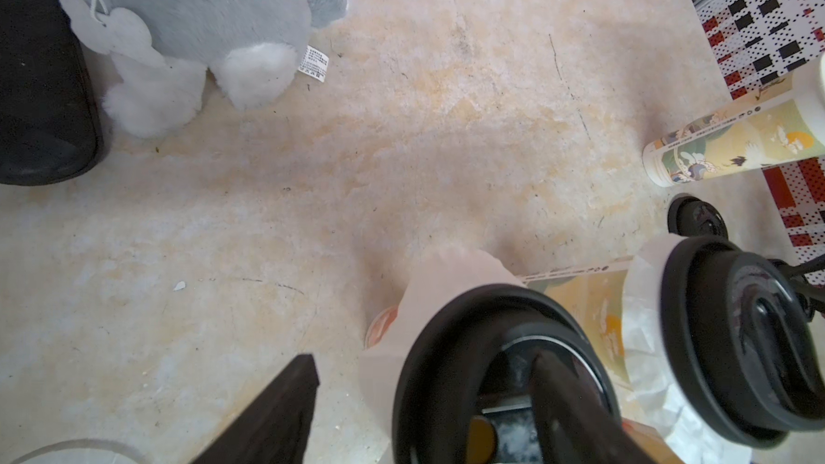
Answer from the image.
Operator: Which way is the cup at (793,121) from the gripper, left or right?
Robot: That's right.
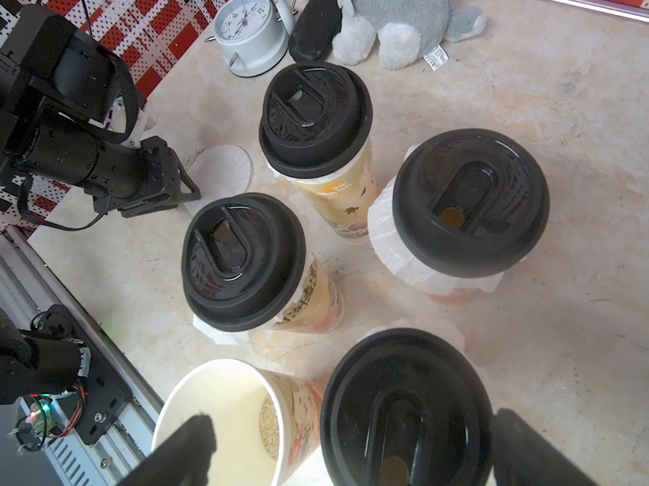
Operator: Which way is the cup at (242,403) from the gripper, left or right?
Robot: That's left.
